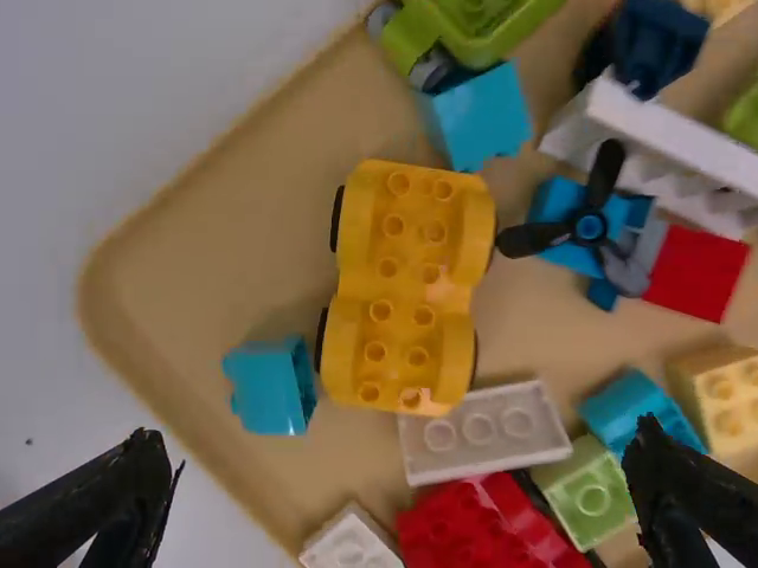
1. Still short of the small teal block after the jaws advance 9.1 centimeters straight ahead?
no
2. Is the gripper currently to the right of the black propeller, so that it must move left?
no
3. left/right distance from the fingertips to the small teal block
Report lengths in cm. Roughly is fine.
left 5 centimeters
4. How far would my fingertips travel in a straight line to get to the light grey brick? Report lengths in cm. Roughly is fine.
roughly 11 centimeters
5. how far forward must the claw go to be level with the black propeller
Report lengths in cm. Roughly is fine.
roughly 10 centimeters
